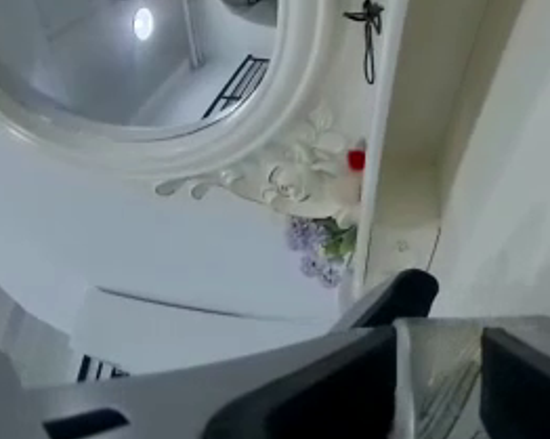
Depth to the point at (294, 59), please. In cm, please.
29.0 centimeters
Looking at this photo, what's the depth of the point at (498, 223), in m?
0.170 meters
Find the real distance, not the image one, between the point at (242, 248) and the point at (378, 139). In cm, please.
57.5 centimeters
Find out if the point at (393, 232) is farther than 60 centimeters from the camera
no
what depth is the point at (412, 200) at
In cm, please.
32.7 centimeters
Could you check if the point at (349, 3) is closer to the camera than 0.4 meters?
yes
